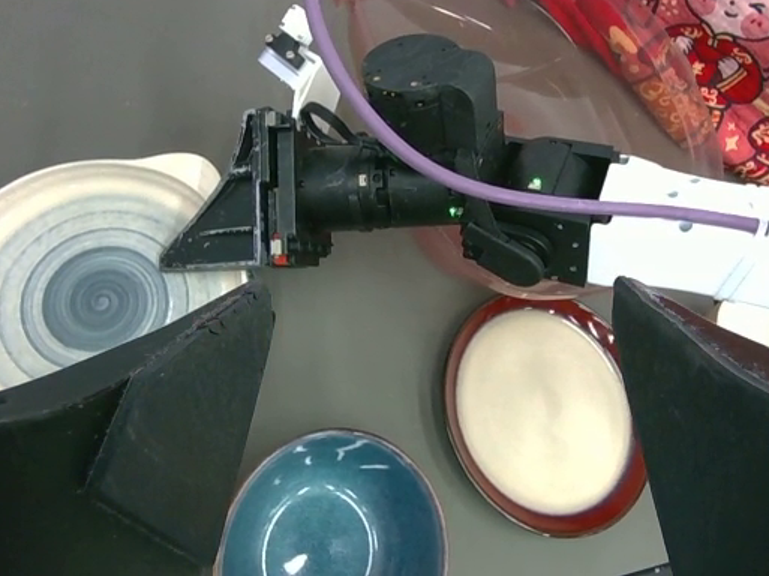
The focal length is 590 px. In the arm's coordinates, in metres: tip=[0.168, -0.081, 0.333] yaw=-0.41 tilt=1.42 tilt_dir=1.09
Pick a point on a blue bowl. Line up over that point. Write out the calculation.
Blue bowl: at (332, 518)
Spot straight below the gripper: (285, 452)
Offset right in the picture ≈ 0.044 m
Offset up in the picture ≈ -0.032 m
Picture right, in the arm's axes = (cos(yaw), sin(yaw)) = (cos(-0.41), sin(-0.41)) = (0.917, -0.399)
Picture up, in the arm's axes = (-sin(yaw), cos(yaw)) = (0.399, 0.917)
Move = offset right · picture right + offset up · picture up = 0.044 · (0.917, -0.399) + (-0.032) · (0.399, 0.917) = (0.028, -0.047) m
Goal = tip + move = (0.168, -0.081) + (0.028, -0.047) = (0.196, -0.128) m
Distance to move = √(0.028² + (-0.047)²) = 0.055 m
Lined up before the move (within 0.02 m)? 0.055 ≥ 0.02, so no
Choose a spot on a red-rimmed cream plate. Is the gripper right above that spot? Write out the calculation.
Red-rimmed cream plate: at (546, 413)
Spot straight below the gripper: (285, 452)
Offset right in the picture ≈ 0.220 m
Offset up in the picture ≈ 0.053 m
Picture right, in the arm's axes = (cos(yaw), sin(yaw)) = (cos(-0.41), sin(-0.41)) = (0.917, -0.399)
Picture up, in the arm's axes = (-sin(yaw), cos(yaw)) = (0.399, 0.917)
Move = offset right · picture right + offset up · picture up = 0.220 · (0.917, -0.399) + 0.053 · (0.399, 0.917) = (0.223, -0.039) m
Goal = tip + move = (0.168, -0.081) + (0.223, -0.039) = (0.391, -0.120) m
Distance to move = √(0.223² + (-0.039)²) = 0.226 m
Lined up (within 0.02 m)? 0.226 ≥ 0.02, so no
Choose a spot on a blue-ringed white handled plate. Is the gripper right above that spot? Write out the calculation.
Blue-ringed white handled plate: at (77, 285)
Spot straight below the gripper: (285, 452)
Offset right in the picture ≈ -0.144 m
Offset up in the picture ≈ 0.096 m
Picture right, in the arm's axes = (cos(yaw), sin(yaw)) = (cos(-0.41), sin(-0.41)) = (0.917, -0.399)
Picture up, in the arm's axes = (-sin(yaw), cos(yaw)) = (0.399, 0.917)
Move = offset right · picture right + offset up · picture up = -0.144 · (0.917, -0.399) + 0.096 · (0.399, 0.917) = (-0.094, 0.145) m
Goal = tip + move = (0.168, -0.081) + (-0.094, 0.145) = (0.074, 0.064) m
Distance to move = √((-0.094)² + 0.145²) = 0.173 m
Lined up (within 0.02 m)? 0.173 ≥ 0.02, so no
